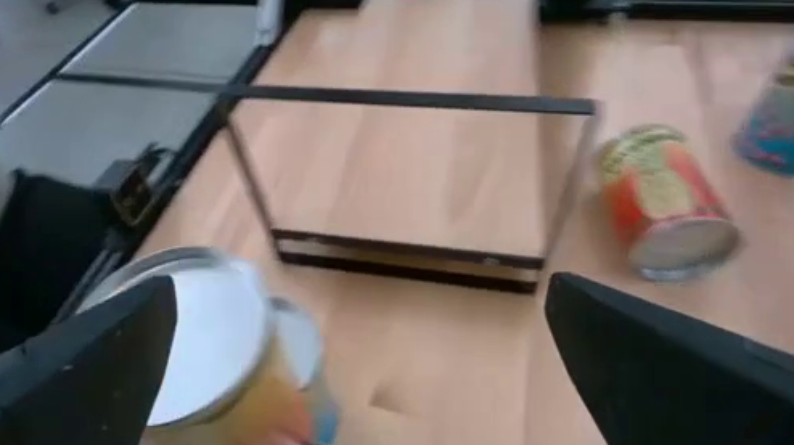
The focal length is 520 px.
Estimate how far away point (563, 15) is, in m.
0.627
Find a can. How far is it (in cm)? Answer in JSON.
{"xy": [671, 220], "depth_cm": 33.5}
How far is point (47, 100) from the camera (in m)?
2.334
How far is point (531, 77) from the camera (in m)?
0.489
